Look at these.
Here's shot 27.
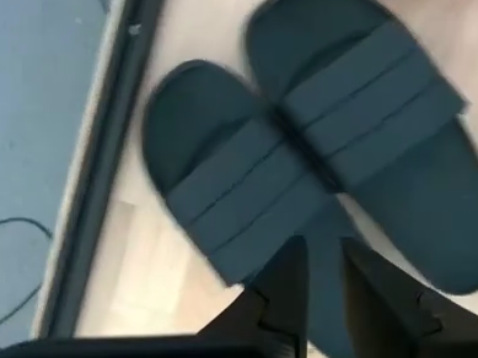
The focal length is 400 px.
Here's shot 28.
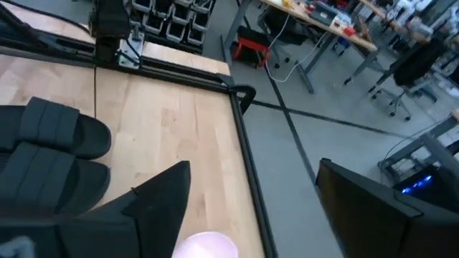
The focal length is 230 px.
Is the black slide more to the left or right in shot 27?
right

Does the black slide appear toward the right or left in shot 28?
left

